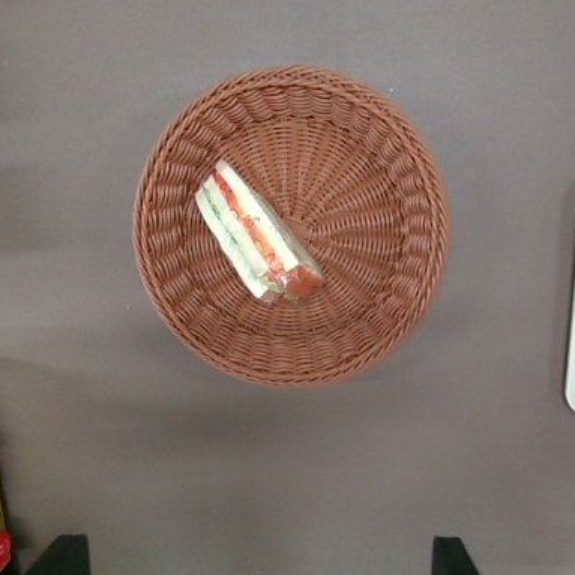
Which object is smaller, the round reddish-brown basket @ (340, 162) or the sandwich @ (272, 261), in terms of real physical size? the sandwich
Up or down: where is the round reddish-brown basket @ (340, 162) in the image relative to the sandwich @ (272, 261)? up
